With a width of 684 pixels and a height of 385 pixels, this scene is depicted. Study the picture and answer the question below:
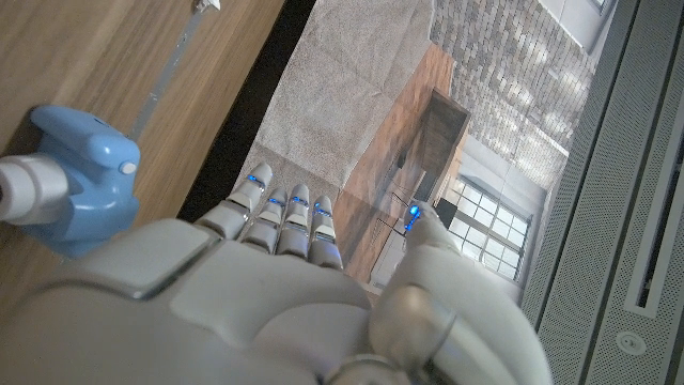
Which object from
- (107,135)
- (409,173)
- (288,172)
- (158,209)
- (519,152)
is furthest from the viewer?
(519,152)

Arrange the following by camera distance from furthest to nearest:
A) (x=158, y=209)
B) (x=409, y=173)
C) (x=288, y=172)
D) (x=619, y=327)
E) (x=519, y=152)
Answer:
1. (x=619, y=327)
2. (x=519, y=152)
3. (x=409, y=173)
4. (x=288, y=172)
5. (x=158, y=209)

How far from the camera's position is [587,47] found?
2.331ft

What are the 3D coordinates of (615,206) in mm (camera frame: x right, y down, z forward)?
(1251, 37, 1068)

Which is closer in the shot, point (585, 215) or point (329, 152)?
point (329, 152)

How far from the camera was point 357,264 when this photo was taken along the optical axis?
0.52 meters

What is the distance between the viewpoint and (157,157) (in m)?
0.29

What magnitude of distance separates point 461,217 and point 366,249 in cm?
26.4

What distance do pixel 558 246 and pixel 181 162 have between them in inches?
63.20

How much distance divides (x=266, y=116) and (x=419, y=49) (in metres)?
0.38

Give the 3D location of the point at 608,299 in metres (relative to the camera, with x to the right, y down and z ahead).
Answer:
(1.127, 0.391, 0.985)

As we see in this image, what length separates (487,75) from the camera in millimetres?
608

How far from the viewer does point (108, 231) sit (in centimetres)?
14.7

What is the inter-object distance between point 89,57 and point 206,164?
1.035 ft

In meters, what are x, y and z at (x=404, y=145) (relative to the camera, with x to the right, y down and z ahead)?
(0.155, -0.111, 0.546)

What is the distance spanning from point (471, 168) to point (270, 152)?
0.49 meters

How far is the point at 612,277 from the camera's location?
39.33 inches

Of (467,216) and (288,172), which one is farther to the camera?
(467,216)

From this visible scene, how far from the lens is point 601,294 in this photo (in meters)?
1.01

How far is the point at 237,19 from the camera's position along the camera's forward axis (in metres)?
0.33

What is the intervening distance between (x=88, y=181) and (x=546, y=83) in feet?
3.11

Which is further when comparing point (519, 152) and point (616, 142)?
point (616, 142)

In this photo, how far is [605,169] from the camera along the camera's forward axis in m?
1.13
